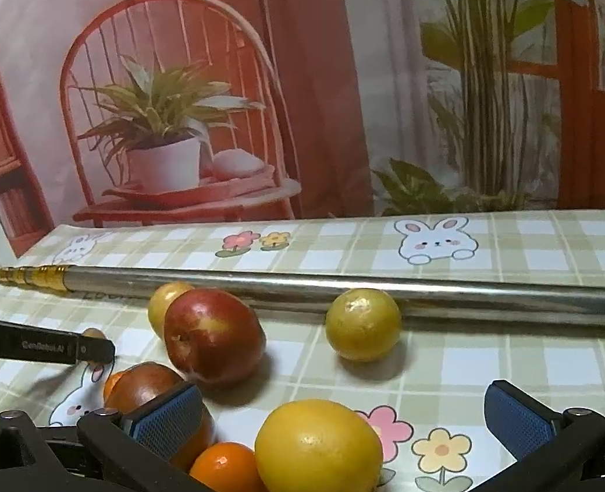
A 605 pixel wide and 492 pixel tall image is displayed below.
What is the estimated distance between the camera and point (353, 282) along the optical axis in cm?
31.6

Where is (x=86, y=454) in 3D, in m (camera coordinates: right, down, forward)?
(-0.048, 0.043, 0.078)

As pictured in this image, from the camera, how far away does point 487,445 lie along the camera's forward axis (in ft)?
0.673

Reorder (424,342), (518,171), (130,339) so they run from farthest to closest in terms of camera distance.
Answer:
(518,171), (130,339), (424,342)

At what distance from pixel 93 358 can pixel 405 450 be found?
0.243 meters

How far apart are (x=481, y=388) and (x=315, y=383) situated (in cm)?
10.7

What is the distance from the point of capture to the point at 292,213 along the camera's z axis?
72.6 cm

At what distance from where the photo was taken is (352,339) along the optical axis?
26.4cm

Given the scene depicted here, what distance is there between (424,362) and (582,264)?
0.182m

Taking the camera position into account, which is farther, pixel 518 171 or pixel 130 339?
pixel 518 171

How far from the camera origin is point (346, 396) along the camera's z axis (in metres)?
0.260

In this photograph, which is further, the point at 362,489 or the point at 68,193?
the point at 68,193

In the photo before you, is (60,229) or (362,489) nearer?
(362,489)

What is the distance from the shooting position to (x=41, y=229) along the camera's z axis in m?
0.873

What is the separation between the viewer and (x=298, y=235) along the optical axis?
18.16 inches

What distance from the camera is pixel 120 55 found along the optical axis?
63.1 cm

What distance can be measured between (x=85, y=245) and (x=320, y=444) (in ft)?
1.696

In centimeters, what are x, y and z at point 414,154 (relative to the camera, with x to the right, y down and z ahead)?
(16.5, -13.9, 63.0)

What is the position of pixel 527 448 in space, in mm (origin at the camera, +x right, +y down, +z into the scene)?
(56, 51, 91)

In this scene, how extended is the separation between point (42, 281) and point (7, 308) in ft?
0.234

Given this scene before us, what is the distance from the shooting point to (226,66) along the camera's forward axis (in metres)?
0.613

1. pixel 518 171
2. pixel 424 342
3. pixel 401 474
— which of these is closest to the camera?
pixel 401 474

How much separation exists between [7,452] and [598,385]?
29.1 centimetres
